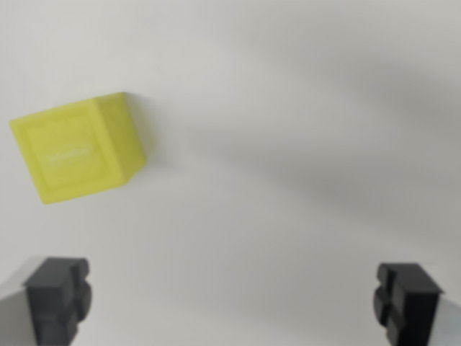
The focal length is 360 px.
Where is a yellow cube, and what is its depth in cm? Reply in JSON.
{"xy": [81, 148], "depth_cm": 22.1}
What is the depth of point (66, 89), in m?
0.26
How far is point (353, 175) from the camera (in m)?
0.28
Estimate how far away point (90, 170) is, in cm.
22.4
